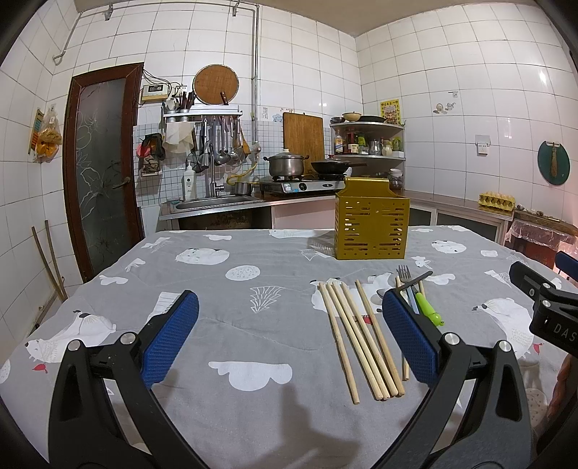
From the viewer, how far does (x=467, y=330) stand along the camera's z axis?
0.195 metres

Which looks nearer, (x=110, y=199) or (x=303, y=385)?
(x=303, y=385)

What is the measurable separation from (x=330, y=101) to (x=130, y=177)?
1.975 meters

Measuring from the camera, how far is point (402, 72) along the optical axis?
65.42 inches

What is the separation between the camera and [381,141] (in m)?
1.961

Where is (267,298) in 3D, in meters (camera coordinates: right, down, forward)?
(-0.032, 0.100, 0.313)

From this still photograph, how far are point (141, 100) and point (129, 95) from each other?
0.429 ft

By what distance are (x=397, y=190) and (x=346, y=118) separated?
83.7 cm

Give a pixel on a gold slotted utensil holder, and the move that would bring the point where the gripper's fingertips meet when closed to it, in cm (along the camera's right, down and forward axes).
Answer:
[372,227], offset (16.9, -4.0, 30.1)

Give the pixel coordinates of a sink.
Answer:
[216, 204]

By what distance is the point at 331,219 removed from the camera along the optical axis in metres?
1.601

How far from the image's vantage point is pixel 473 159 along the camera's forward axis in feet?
4.376

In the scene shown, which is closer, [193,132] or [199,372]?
[199,372]

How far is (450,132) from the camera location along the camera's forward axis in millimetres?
1459

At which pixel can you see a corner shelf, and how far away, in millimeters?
[368,140], 2061 millimeters

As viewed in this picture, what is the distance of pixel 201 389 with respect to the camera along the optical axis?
0.501 feet

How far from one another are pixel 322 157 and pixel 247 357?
205.7 cm

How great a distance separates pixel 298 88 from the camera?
1.794 m

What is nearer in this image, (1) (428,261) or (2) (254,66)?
(1) (428,261)

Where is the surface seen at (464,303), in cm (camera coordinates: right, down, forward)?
(27.0, 11.3, 25.0)

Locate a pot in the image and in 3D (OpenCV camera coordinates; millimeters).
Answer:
[289,164], at (1, -445, 1476)
